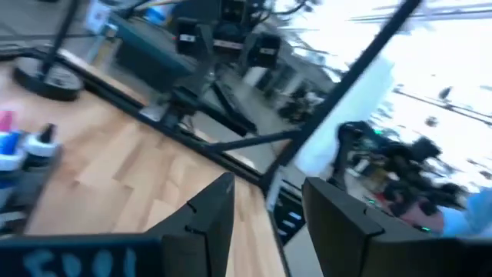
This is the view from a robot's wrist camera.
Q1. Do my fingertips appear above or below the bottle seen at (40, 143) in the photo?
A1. Below

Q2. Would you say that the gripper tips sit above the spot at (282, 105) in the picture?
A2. No

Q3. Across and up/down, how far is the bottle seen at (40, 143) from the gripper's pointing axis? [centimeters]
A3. 25.8 centimeters left, 4.7 centimeters down

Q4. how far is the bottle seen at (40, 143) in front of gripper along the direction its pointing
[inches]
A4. Approx. 6.9 inches

